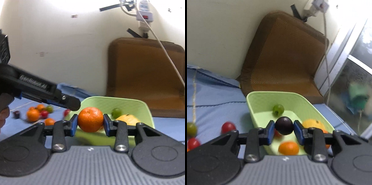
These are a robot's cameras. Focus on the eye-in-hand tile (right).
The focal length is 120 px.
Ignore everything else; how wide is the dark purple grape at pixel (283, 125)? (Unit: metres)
0.026m

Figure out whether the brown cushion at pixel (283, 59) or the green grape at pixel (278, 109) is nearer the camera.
The green grape

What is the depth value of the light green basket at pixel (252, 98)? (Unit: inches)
9.7in

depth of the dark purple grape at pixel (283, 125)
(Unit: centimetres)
14.6cm

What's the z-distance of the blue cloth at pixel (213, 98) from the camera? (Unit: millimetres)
243mm

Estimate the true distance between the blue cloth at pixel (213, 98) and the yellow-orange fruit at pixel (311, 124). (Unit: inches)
9.3in

